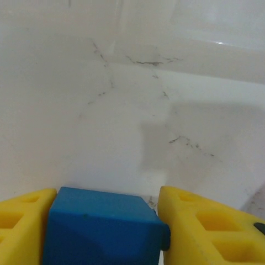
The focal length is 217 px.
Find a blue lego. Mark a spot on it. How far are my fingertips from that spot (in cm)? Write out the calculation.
Where the fingertips would meet: pixel (106, 199), depth ≈ 9.5 cm
Blue lego: pixel (94, 232), depth ≈ 7.1 cm
Forward = object depth - fingertip depth = 7.1 - 9.5 = -2.4 cm
Right of the fingertips ≈ -0.4 cm
Down from the fingertips ≈ 0.3 cm
Straight-line distance = sqrt(forward^2 + right^2 + down^2) = sqrt((-2.4)^2 + (-0.4)^2 + 0.3^2) = 2.5 cm
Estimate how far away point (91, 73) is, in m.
0.10
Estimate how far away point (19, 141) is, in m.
0.10
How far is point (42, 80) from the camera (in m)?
0.10
